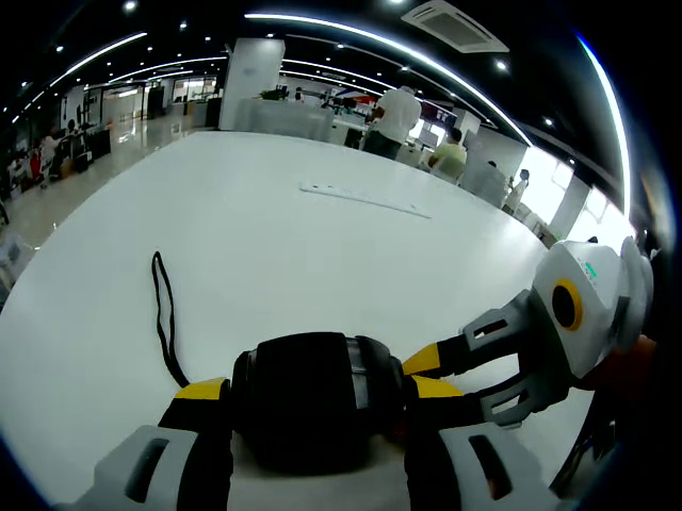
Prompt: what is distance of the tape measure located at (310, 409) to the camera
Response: 6 centimetres

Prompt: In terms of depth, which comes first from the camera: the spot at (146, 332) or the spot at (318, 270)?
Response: The spot at (146, 332)

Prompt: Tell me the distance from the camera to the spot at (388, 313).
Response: 21 centimetres

